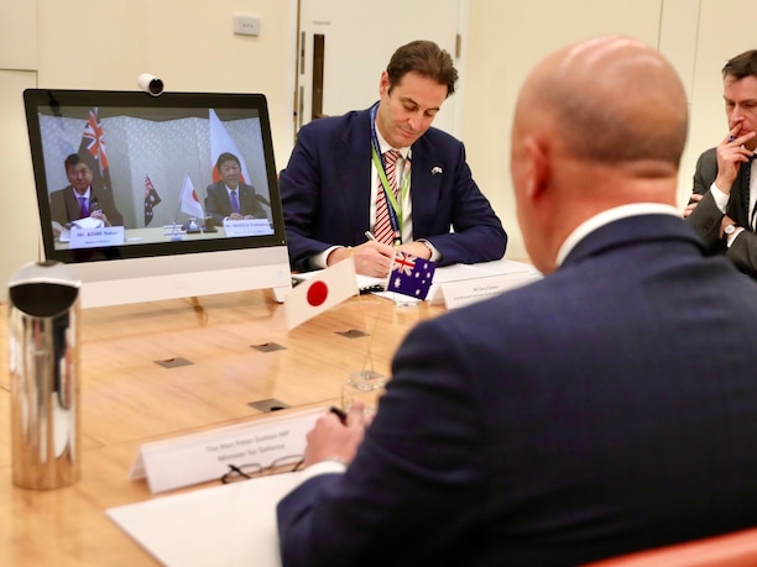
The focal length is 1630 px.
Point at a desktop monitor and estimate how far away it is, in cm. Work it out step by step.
Position in the image: (157, 193)
Opposite edges: (31, 146), (283, 240)
Size in pixels = √((283 − 31)² + (240 − 146)²) = 269 px
Actual size ≈ 46.7 cm
Depth = focal length × actual size ÷ size in pixels = 1630 × 46.7 ÷ 269 = 283.0 cm
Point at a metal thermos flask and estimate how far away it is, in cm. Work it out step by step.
Position in the image: (45, 377)
Opposite edges: (42, 263), (45, 488)
Size in pixels = √((45 − 42)² + (488 − 263)²) = 225 px
Actual size ≈ 29.1 cm
Depth = focal length × actual size ÷ size in pixels = 1630 × 29.1 ÷ 225 = 210.8 cm
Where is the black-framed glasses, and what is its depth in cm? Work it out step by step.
Position in the image: (261, 470)
Opposite edges: (222, 478), (302, 461)
Size in pixels = √((302 − 222)² + (478 − 461)²) = 82 px
Actual size ≈ 11.1 cm
Depth = focal length × actual size ÷ size in pixels = 1630 × 11.1 ÷ 82 = 220.6 cm
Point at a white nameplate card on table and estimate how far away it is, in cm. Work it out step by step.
Position in the image: (222, 450)
Opposite edges: (130, 474), (320, 413)
Size in pixels = √((320 − 130)² + (474 − 413)²) = 200 px
Actual size ≈ 26.7 cm
Depth = focal length × actual size ÷ size in pixels = 1630 × 26.7 ÷ 200 = 217.6 cm
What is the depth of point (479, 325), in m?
1.736
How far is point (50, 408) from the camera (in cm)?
210.7
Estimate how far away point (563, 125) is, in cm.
186.9
